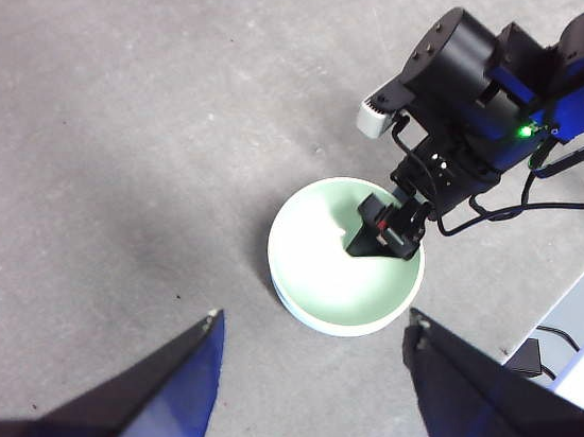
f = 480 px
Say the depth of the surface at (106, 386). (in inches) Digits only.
3.5
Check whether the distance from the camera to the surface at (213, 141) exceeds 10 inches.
yes
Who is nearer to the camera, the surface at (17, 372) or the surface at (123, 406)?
surface at (123, 406)
